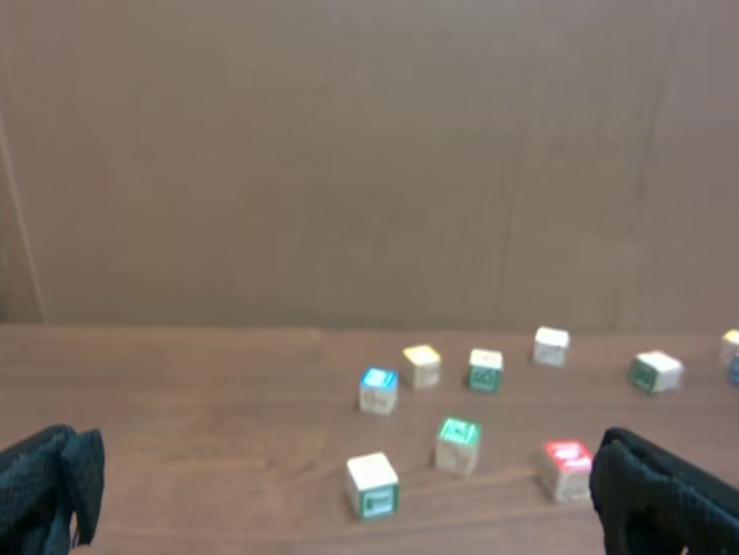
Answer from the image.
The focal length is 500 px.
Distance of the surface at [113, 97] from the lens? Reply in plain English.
About 60.0 centimeters.
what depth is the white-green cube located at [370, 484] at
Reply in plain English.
Approximately 36.0 centimeters.
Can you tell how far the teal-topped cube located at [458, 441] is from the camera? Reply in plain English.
The camera is 40.7 centimeters from the teal-topped cube located at [458, 441].
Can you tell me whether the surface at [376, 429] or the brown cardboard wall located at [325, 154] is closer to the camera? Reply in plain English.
The closer one is the surface at [376, 429].
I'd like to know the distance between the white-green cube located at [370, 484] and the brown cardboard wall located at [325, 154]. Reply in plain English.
About 39.1 centimeters, straight-line.
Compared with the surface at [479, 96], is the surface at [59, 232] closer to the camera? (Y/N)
N
